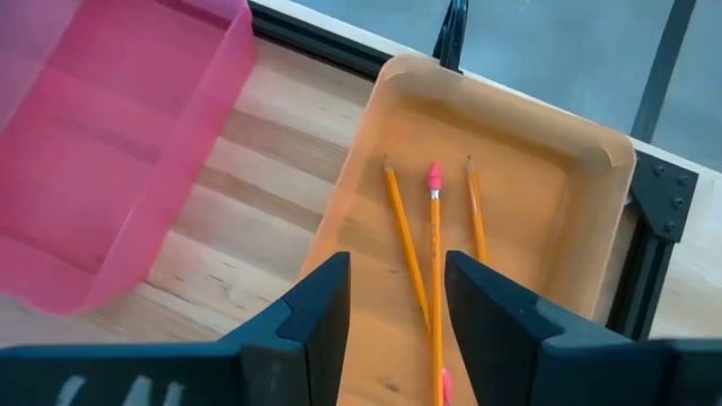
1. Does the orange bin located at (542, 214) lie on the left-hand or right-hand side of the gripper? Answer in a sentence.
In the photo, the orange bin located at (542, 214) is found to the right of the gripper.
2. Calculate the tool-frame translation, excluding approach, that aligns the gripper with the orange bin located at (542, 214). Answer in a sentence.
In the gripper frame, pointing the fingers straight at the orange bin located at (542, 214) calls for a shift of 13.5 cm to the right and 6.1 cm down.
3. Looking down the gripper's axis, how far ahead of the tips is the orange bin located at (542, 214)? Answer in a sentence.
The along-axis distance from the fingertips to the orange bin located at (542, 214) works out to 19.0 cm.
